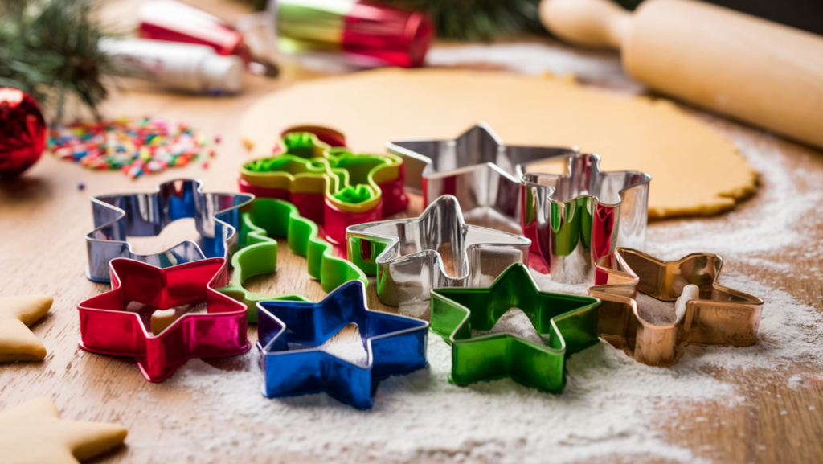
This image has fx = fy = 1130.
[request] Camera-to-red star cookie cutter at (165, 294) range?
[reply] 41.9 centimetres.
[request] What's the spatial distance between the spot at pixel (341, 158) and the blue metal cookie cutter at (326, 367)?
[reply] 15.7 centimetres.
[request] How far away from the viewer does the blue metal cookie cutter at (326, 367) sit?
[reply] 37.5 centimetres.
